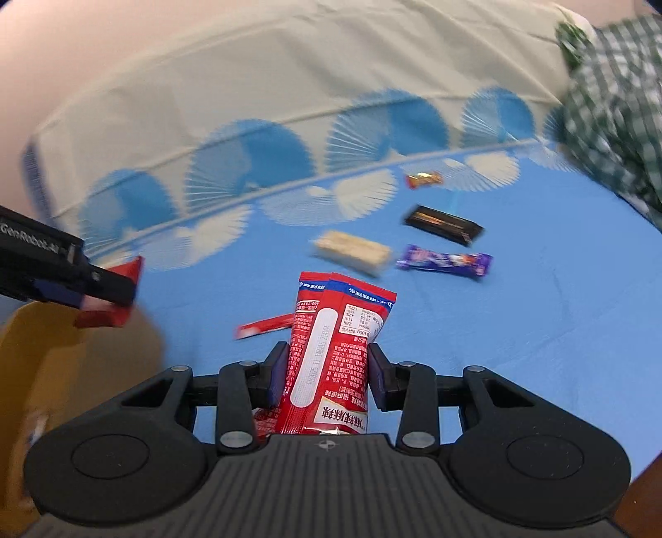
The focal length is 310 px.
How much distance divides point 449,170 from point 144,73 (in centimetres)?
66.7

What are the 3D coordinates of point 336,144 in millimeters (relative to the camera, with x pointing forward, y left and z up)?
(581, -15, 264)

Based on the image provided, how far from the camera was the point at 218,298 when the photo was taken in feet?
1.439

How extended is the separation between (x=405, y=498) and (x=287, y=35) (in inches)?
26.17

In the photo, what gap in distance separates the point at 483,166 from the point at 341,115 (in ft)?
1.040

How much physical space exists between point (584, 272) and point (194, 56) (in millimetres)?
758

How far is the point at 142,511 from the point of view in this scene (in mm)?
32

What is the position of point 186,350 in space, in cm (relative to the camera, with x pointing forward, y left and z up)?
(37.2, 18.8, -9.7)

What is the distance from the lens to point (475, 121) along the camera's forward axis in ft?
1.878

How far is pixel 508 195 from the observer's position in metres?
0.485

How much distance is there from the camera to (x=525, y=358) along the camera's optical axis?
0.857 feet

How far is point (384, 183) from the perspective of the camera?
585mm

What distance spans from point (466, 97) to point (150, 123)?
0.673 metres

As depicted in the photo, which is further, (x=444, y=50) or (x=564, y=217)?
(x=444, y=50)

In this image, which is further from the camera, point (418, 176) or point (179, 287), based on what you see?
point (418, 176)

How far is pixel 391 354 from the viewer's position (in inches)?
12.20

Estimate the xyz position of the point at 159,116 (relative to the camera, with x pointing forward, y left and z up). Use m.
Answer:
(0.492, 0.339, 0.321)

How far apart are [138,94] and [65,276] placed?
0.568 m

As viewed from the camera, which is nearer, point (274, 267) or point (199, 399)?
point (199, 399)

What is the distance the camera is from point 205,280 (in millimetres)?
476

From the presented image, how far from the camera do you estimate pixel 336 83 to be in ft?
1.710

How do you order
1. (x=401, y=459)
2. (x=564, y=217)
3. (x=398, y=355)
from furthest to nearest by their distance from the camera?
(x=564, y=217) > (x=398, y=355) > (x=401, y=459)

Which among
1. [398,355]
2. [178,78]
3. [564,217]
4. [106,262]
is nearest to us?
[398,355]
